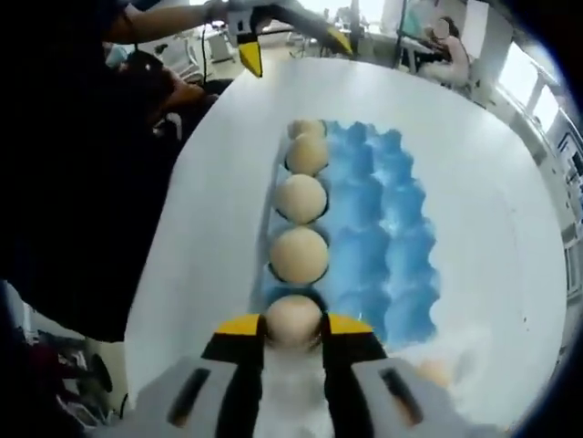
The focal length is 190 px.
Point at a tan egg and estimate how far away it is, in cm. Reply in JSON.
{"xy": [298, 255], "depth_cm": 12.1}
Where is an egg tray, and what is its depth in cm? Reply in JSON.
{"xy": [379, 280], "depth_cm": 12.8}
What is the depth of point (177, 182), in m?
0.221
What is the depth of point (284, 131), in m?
0.243
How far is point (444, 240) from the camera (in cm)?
16.3
